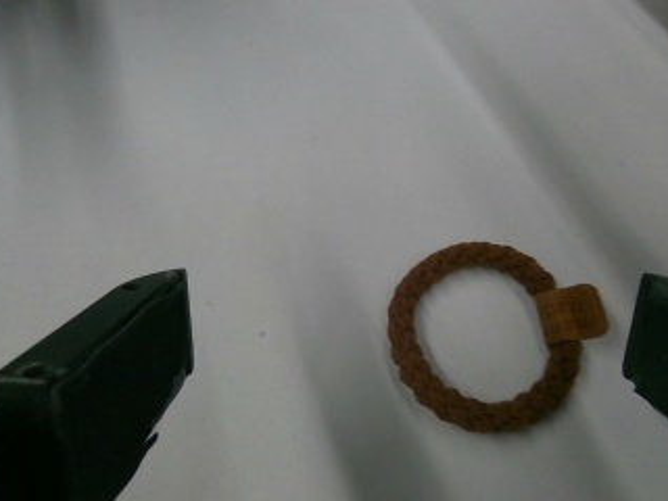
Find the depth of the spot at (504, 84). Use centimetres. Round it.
Approximately 16cm.
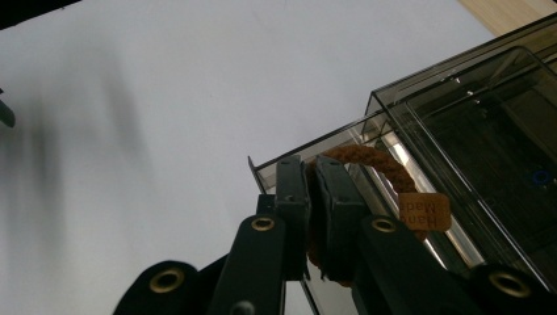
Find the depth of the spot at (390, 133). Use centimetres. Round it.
Approximately 13cm.
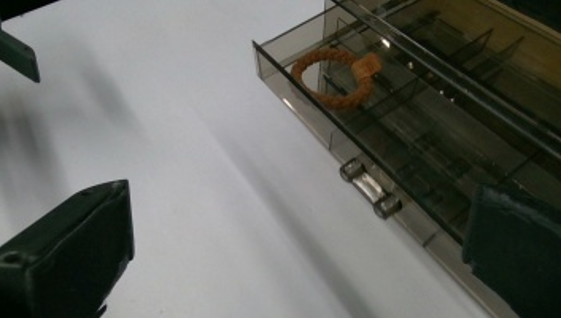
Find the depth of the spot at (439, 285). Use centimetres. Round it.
Approximately 23cm.
